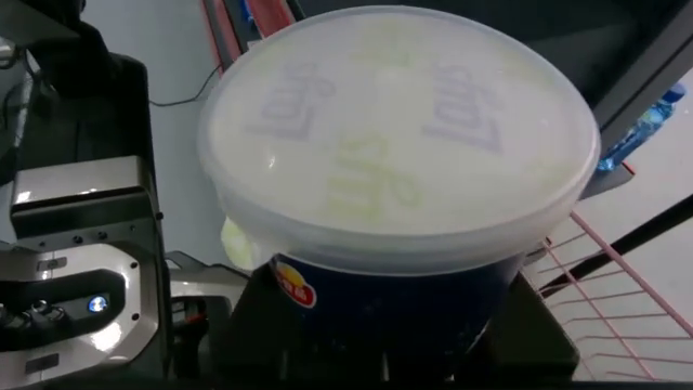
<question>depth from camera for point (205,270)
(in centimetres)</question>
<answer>88.9</answer>
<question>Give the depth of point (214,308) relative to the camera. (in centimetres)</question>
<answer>83.6</answer>
